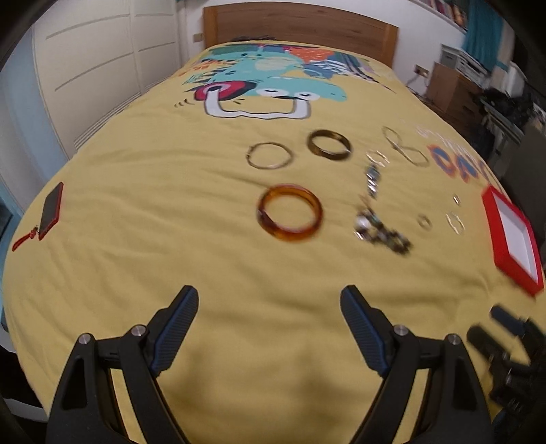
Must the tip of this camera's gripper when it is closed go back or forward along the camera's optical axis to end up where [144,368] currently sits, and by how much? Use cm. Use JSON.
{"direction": "back", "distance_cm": 8.1}

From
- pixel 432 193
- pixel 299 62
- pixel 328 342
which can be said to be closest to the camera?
pixel 328 342

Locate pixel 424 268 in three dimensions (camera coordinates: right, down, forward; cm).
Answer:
(18.0, 4.5, 19.3)

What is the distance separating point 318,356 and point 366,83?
1022 millimetres

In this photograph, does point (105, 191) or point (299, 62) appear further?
point (299, 62)

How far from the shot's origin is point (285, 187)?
0.256 meters

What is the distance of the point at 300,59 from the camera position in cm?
90.8

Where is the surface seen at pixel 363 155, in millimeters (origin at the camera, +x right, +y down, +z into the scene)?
(155, -125, 310)

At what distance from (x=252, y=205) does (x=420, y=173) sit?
0.300 metres

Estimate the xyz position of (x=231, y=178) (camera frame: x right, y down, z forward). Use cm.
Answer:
(-5.1, -6.9, 27.0)

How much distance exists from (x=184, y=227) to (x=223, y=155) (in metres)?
0.136

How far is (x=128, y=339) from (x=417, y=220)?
0.315 m

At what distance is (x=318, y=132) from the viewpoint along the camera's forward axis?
0.333 m

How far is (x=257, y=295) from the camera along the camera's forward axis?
0.614 feet

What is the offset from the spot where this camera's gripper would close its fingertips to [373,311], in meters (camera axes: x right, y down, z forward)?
(0.047, 0.002, -0.048)

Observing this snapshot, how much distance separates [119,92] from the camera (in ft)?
2.564

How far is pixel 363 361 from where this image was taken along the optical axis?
0.147 meters

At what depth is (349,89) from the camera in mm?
572

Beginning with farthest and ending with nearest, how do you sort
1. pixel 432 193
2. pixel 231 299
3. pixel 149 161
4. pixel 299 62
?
pixel 299 62, pixel 149 161, pixel 432 193, pixel 231 299

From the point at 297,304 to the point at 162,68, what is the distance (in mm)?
1808

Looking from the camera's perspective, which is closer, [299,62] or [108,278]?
[108,278]

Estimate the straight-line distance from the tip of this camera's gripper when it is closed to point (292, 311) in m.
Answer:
0.065

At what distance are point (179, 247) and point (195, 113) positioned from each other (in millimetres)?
358

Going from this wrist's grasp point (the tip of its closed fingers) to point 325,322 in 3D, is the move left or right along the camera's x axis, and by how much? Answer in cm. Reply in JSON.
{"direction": "right", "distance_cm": 5.0}

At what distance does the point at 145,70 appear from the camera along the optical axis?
0.910m

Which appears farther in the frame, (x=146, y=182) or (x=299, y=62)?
(x=299, y=62)

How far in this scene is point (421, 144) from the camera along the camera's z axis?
36.1cm
